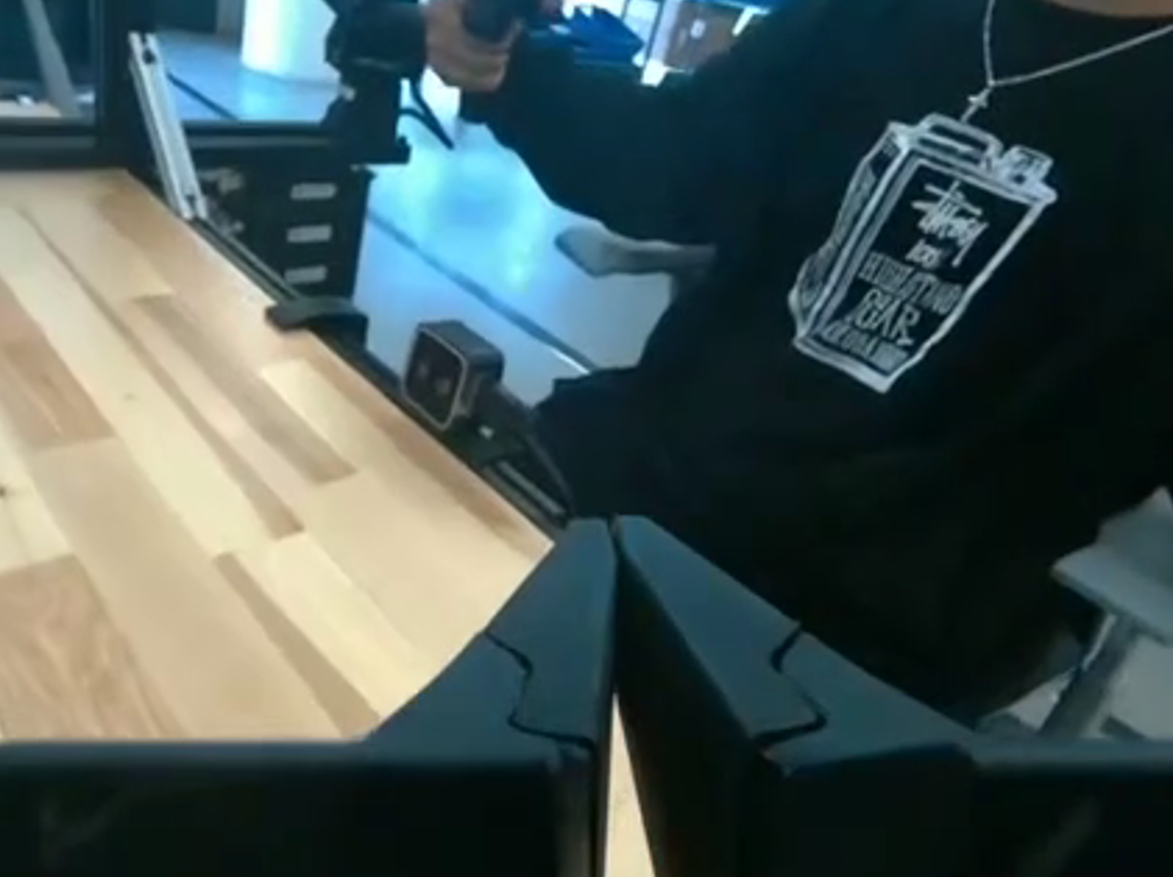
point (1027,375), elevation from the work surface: 6 centimeters
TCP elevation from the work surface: 19 centimeters
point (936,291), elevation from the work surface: 9 centimeters
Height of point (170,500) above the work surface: 0 centimeters
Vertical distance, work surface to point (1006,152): 18 centimeters
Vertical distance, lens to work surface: 26 centimeters
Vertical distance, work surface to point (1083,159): 19 centimeters
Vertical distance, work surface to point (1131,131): 22 centimeters
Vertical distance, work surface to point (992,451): 0 centimeters
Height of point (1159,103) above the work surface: 24 centimeters
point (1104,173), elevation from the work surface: 19 centimeters
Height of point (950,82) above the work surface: 21 centimeters
